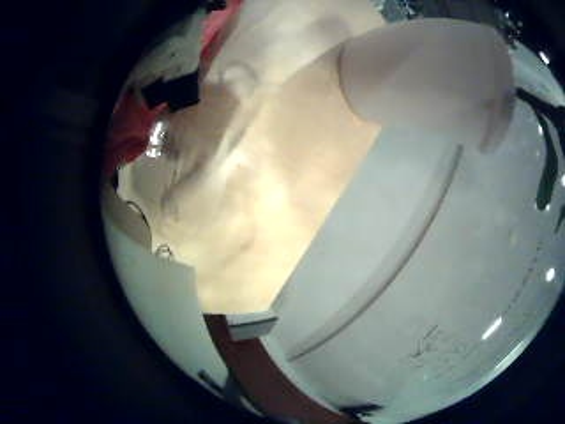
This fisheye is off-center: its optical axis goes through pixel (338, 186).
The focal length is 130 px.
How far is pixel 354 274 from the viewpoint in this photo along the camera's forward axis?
0.622 metres

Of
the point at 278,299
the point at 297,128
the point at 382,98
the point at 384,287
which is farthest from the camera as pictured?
the point at 278,299

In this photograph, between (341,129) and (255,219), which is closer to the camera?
(255,219)

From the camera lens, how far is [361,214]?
0.704 m

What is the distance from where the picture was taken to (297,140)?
167 mm

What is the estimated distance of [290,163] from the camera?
0.173 metres

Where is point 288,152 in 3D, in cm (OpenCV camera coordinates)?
(-6.7, -4.5, 16.6)

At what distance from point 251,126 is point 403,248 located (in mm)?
679

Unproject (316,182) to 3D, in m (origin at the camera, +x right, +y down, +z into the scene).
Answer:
(-0.037, -0.006, 0.218)

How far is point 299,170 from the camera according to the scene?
187mm

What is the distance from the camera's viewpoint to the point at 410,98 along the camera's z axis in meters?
0.114

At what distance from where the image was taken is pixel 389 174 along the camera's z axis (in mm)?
684

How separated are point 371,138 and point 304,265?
88.9 centimetres

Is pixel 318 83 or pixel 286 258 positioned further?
pixel 286 258

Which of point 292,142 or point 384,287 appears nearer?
point 292,142

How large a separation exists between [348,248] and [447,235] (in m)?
0.493

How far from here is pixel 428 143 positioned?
2.004ft

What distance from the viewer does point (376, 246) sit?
610 millimetres

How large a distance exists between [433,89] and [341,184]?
0.689ft

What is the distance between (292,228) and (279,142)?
0.480ft

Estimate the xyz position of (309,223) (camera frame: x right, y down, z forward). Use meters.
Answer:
(-0.056, 0.070, 0.244)

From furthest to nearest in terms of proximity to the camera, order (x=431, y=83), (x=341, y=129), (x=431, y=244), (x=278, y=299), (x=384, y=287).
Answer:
1. (x=278, y=299)
2. (x=384, y=287)
3. (x=431, y=244)
4. (x=341, y=129)
5. (x=431, y=83)

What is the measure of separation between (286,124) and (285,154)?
0.127 feet
